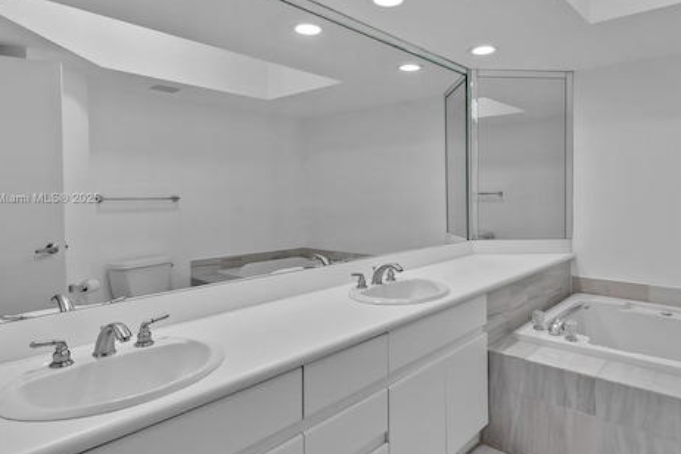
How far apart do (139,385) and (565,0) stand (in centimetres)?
217

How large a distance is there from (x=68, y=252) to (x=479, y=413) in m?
1.86

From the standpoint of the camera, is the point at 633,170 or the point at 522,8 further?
the point at 633,170

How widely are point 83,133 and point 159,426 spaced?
3.01ft

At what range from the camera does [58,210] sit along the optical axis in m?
1.31

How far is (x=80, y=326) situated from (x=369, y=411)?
93cm

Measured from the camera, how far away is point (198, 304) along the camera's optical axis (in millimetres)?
1582

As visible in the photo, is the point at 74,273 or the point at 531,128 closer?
the point at 74,273

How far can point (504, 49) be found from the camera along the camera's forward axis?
237 centimetres

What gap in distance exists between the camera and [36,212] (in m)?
1.28

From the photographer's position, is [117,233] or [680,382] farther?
[680,382]

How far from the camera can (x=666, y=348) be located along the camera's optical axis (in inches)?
93.6

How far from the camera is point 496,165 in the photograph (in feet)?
9.42

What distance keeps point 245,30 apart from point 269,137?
0.45 m

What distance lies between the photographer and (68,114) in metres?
1.34

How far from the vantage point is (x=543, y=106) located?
2.85m

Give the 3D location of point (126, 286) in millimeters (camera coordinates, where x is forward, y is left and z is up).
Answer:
(1434, 685, -187)

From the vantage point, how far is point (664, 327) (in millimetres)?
2397

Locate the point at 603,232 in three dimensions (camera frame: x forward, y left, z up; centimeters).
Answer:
(274, -187, -4)

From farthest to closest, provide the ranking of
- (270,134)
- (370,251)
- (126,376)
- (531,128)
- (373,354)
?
(531,128) > (370,251) > (270,134) > (373,354) > (126,376)

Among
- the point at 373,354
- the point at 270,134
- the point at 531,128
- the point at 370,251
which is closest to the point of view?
the point at 373,354

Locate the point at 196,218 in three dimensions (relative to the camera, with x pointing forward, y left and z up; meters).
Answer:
(1.60, 0.53, 0.04)

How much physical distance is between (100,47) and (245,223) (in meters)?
0.77
